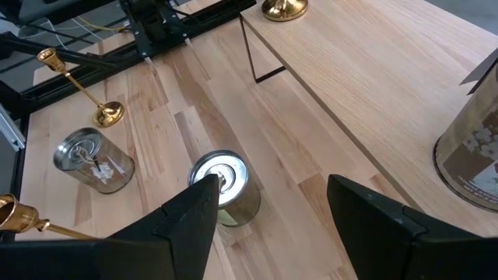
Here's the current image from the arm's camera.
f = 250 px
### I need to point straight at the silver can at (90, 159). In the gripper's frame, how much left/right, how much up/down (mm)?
Shift 248 mm to the left and 95 mm down.

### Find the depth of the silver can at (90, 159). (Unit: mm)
360 mm from the camera.

